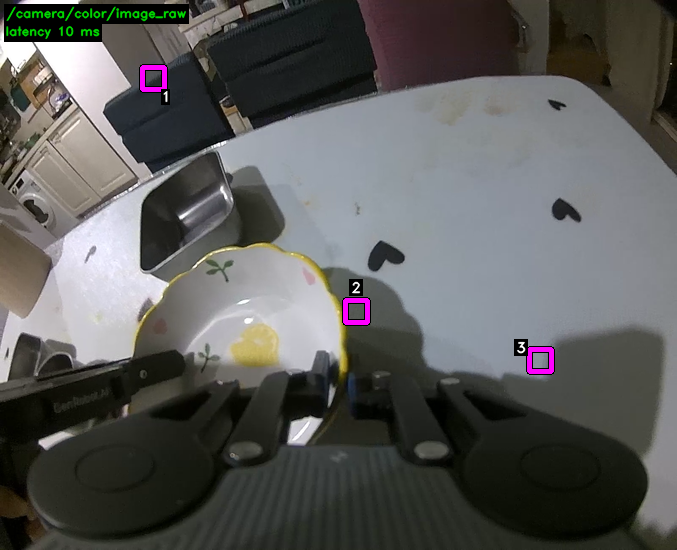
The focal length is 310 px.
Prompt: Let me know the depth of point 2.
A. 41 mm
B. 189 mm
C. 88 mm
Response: B

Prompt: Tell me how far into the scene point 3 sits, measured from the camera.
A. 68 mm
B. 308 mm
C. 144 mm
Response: C

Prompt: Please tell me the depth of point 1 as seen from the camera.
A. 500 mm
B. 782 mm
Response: A

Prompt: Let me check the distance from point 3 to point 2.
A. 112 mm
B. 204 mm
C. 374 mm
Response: A

